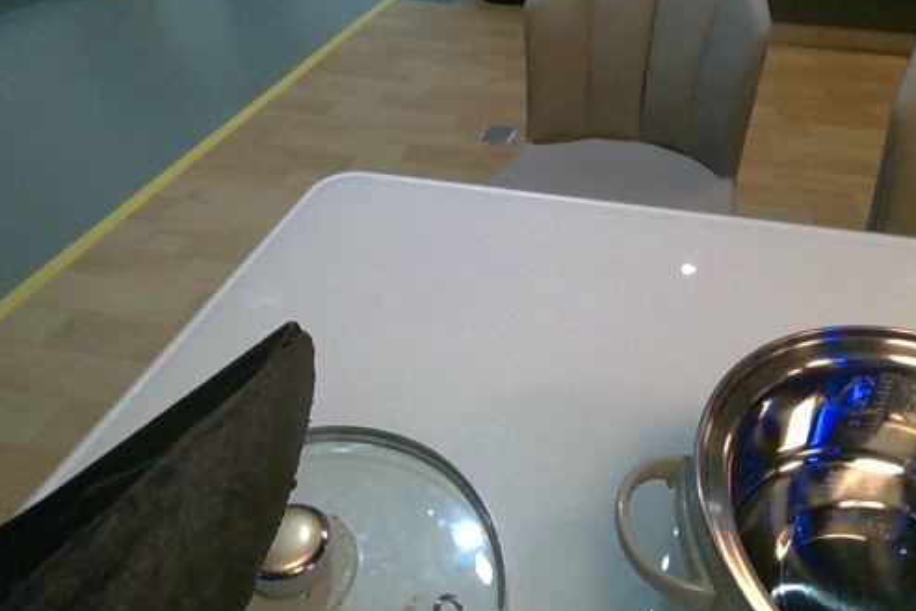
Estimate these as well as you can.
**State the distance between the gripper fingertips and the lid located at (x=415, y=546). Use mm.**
414 millimetres

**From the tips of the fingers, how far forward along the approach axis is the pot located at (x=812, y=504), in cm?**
20.1 centimetres

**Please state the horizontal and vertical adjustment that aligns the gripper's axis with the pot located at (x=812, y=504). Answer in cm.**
14.2 centimetres right, 29.2 centimetres down

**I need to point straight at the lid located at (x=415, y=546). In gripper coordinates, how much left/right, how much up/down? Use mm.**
91 millimetres left, 344 millimetres down

